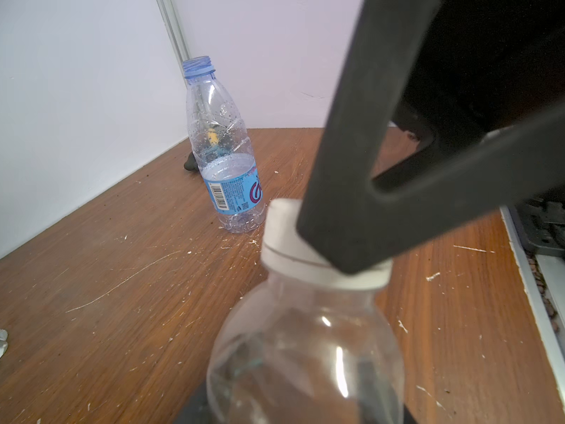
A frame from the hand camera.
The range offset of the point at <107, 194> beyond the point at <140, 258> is 18.3 cm.
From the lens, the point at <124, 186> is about 53.7 cm away.
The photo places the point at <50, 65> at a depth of 45.9 cm.
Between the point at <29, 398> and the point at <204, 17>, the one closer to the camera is the point at <29, 398>.
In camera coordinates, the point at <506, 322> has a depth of 19.7 cm.
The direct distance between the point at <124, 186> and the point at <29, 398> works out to 40.6 cm.
